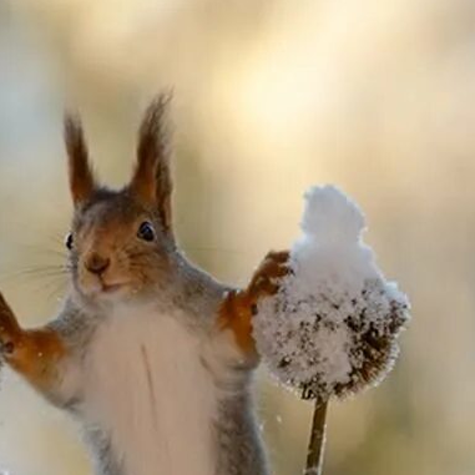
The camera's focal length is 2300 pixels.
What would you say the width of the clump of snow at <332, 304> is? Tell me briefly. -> Roughly 0.050 m.
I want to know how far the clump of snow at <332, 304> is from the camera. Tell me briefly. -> It's 0.778 m away.
